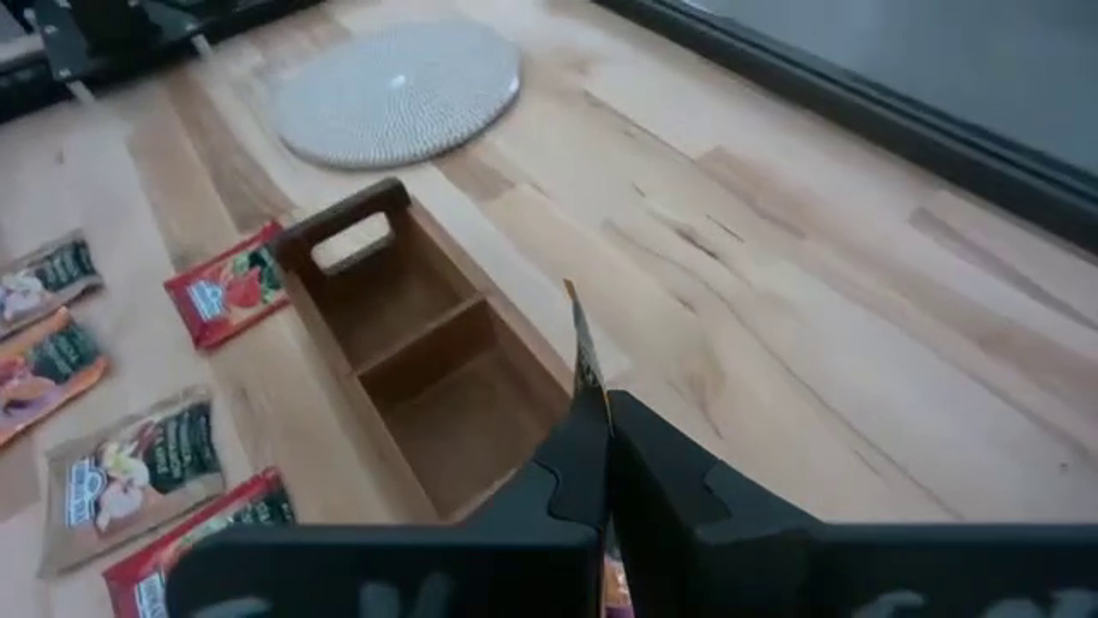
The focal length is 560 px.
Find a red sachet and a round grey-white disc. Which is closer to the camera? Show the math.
Red sachet: at (227, 292), depth ≈ 32.2 cm
Round grey-white disc: at (405, 91), depth ≈ 42.9 cm
Depths: 32.2 < 42.9
Answer: red sachet
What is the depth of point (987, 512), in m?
0.22
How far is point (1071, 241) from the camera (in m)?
0.29
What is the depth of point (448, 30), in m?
0.48
